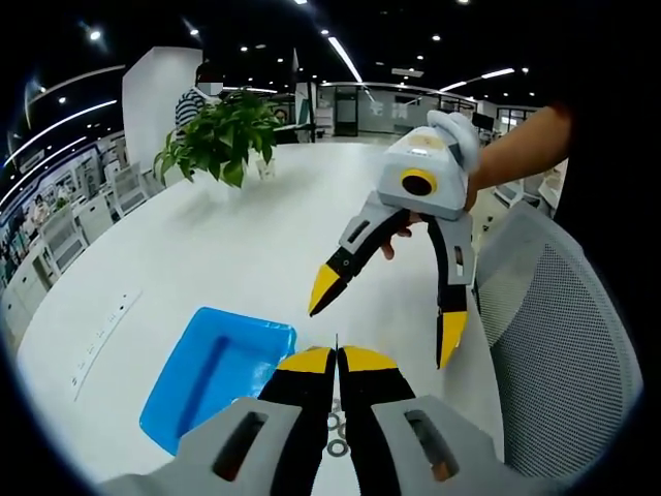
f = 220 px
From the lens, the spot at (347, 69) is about 4120 mm away.
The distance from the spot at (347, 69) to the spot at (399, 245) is 5856 mm.
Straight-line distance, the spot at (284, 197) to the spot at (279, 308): 399 mm.
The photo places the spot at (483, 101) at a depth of 4001 mm.
